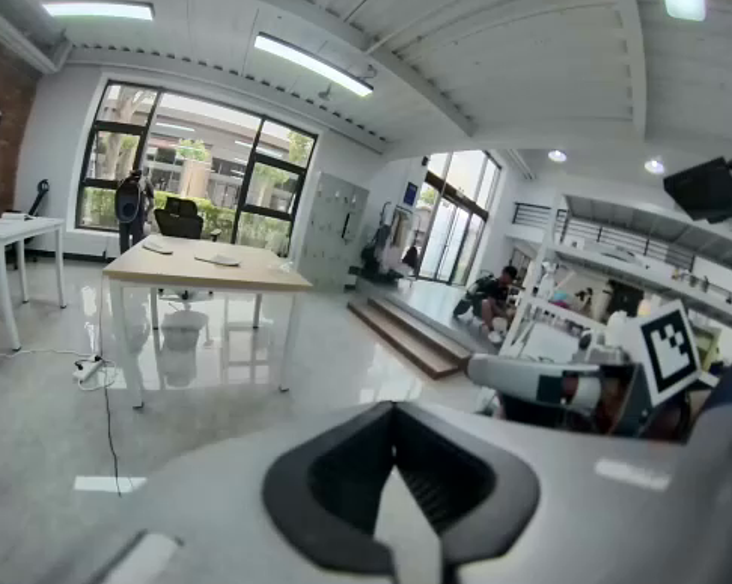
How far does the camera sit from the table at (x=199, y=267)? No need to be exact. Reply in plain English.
The depth of the table at (x=199, y=267) is 39 in.
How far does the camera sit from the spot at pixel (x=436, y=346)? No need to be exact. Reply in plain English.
The depth of the spot at pixel (x=436, y=346) is 91 in.
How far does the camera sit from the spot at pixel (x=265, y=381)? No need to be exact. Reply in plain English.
The depth of the spot at pixel (x=265, y=381) is 55 in.
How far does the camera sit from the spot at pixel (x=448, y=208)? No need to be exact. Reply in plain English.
The depth of the spot at pixel (x=448, y=208) is 218 in.
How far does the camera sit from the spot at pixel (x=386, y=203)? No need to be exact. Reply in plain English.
The depth of the spot at pixel (x=386, y=203) is 157 in.
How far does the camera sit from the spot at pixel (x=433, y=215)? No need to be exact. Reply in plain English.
The depth of the spot at pixel (x=433, y=215) is 209 in.
